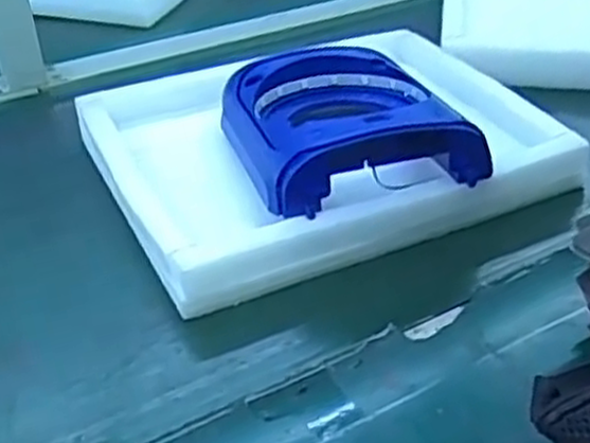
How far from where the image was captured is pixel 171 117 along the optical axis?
704 millimetres

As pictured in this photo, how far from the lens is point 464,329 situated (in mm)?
523

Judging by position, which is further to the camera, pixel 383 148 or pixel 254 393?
pixel 383 148

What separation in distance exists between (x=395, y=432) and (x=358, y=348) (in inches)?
2.82

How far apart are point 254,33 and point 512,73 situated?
284mm

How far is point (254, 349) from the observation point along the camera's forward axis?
535mm

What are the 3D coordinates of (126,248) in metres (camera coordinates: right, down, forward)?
(-0.125, 0.020, 0.611)

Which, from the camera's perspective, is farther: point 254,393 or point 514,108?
point 514,108

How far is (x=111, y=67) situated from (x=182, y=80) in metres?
0.130

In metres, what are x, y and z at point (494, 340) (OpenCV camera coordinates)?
(0.127, 0.076, 0.516)

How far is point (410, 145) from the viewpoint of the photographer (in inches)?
24.14

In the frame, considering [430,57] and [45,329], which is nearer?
[45,329]

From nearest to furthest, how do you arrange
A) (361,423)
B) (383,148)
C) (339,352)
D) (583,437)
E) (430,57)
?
(583,437), (361,423), (339,352), (383,148), (430,57)

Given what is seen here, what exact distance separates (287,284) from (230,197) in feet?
0.313

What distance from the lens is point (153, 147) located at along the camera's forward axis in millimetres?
663

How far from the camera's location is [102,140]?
25.90 inches

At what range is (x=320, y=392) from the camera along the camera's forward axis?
48.1 cm

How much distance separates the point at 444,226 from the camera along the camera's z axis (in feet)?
1.979

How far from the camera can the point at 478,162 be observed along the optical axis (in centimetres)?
59.2

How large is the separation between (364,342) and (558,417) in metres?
0.172

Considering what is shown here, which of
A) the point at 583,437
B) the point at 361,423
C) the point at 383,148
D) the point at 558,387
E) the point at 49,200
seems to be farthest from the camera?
the point at 49,200

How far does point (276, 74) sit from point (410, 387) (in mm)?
301

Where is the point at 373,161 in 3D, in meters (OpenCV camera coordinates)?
(0.060, -0.046, 0.621)
